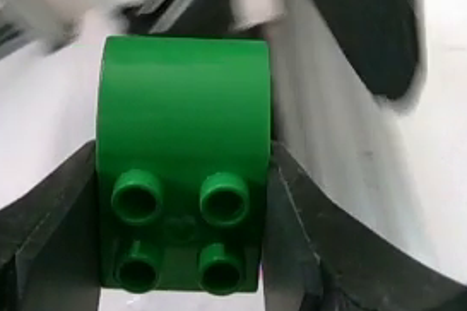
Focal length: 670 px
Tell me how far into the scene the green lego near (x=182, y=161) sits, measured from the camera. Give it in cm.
12.6 cm

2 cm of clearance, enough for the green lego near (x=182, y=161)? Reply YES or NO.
NO

